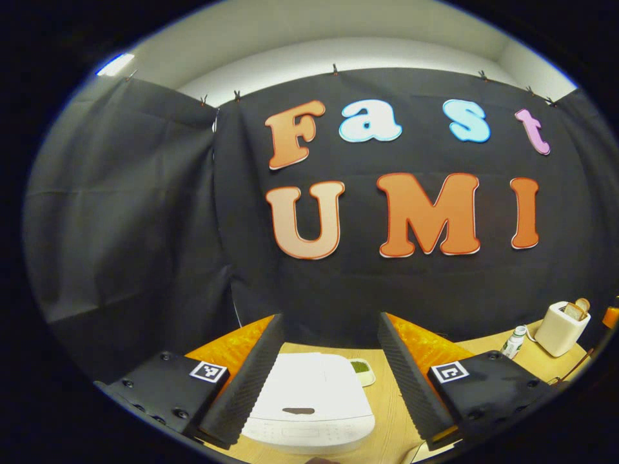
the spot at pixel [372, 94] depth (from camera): 62.5 cm
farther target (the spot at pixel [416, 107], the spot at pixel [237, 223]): the spot at pixel [237, 223]
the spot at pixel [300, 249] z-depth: 80.6 cm
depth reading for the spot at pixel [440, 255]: 56.5 cm
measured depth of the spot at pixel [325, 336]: 77.2 cm
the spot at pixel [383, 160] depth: 62.7 cm
